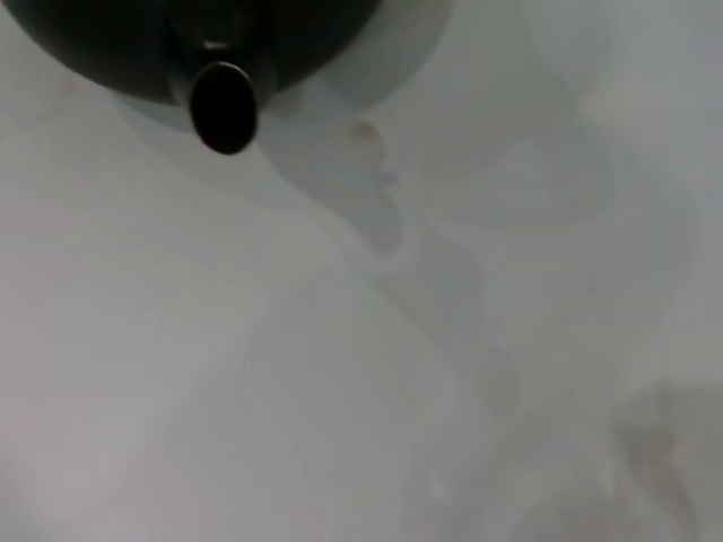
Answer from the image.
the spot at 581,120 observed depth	22.3 centimeters
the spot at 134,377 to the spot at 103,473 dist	2.8 centimeters
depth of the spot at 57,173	22.1 centimeters
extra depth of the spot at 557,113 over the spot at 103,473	2.9 centimeters
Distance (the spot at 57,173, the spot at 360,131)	9.8 centimeters
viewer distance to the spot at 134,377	20.2 centimeters
